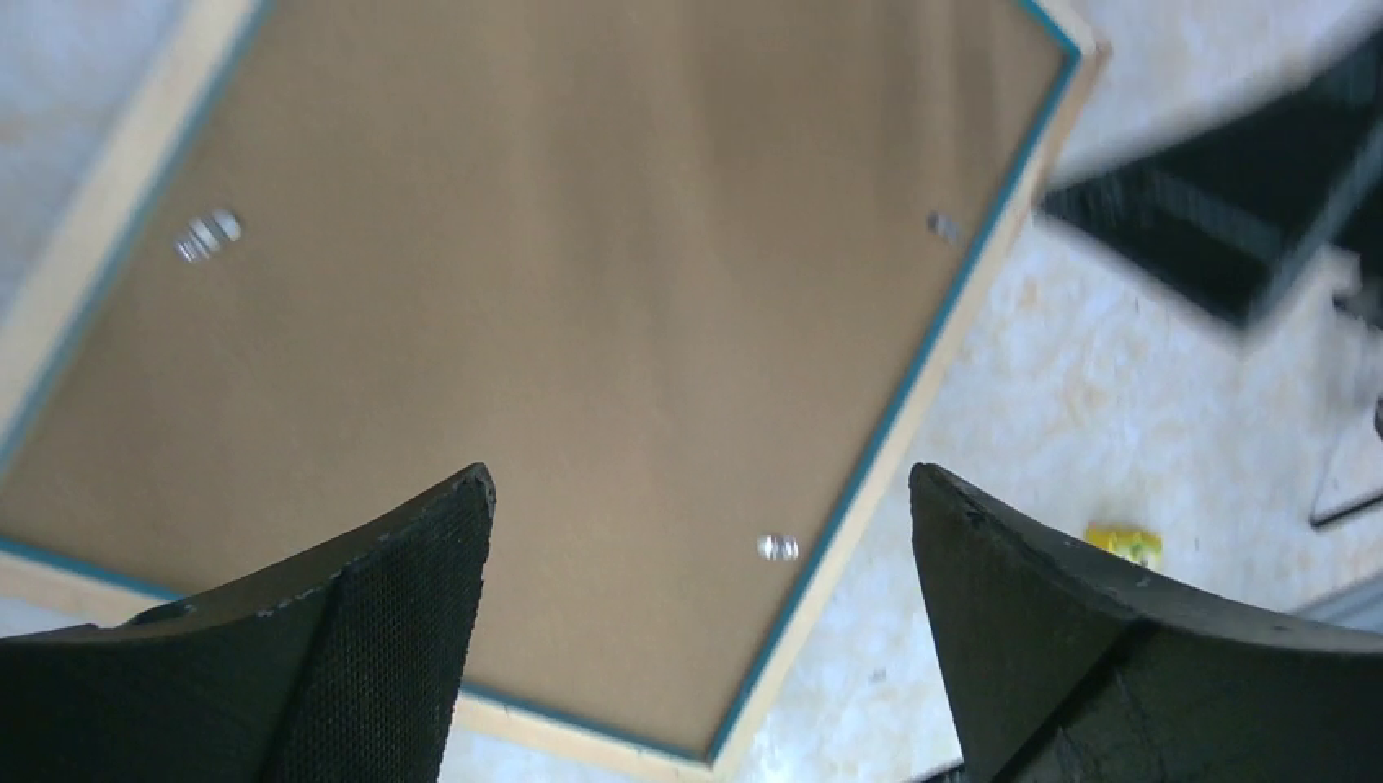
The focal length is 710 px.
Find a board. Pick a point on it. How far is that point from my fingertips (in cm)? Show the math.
Where the fingertips would meet: pixel (703, 483), depth ≈ 14.9 cm
Board: pixel (539, 279), depth ≈ 29.6 cm
Forward = object depth - fingertip depth = 29.6 - 14.9 = 14.7 cm
Right of the fingertips ≈ -6.9 cm
Down from the fingertips ≈ -6.6 cm
Distance = sqrt(forward^2 + right^2 + down^2) = sqrt(14.7^2 + (-6.9)^2 + (-6.6)^2) = 17.5 cm
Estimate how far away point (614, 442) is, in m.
0.318
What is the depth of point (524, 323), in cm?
29.7
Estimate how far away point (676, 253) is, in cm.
31.6
